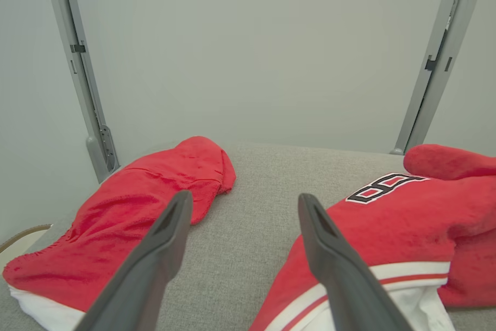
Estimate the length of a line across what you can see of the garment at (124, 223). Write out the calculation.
Real size ~ 26.1 cm
Edges: (25, 311), (215, 144)
Size in the image = sqrt((215 - 25)**2 + (311 - 144)**2) = 253 px
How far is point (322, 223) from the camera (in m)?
0.09
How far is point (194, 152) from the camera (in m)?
0.36
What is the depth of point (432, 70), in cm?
67.6
